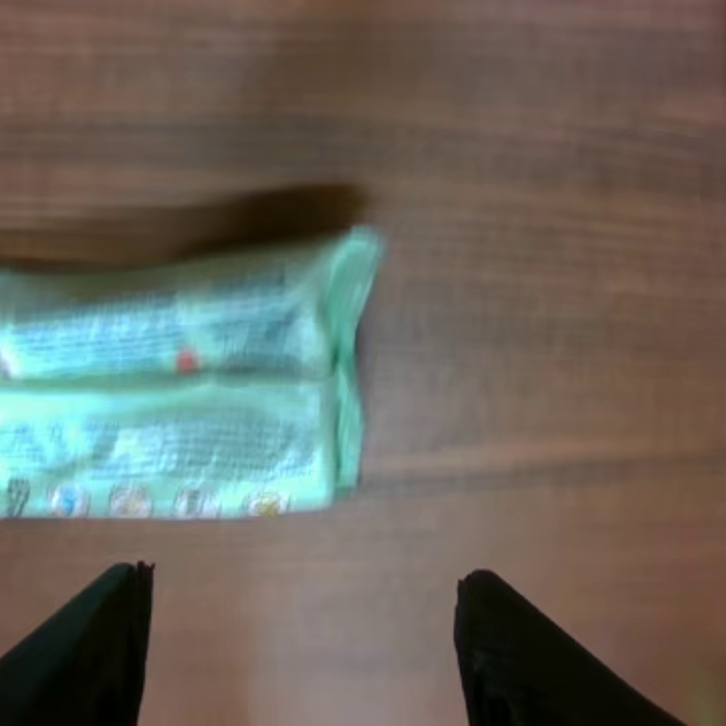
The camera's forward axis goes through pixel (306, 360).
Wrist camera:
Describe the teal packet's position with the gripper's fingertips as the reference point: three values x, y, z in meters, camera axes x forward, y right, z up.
0.069, -0.040, 0.027

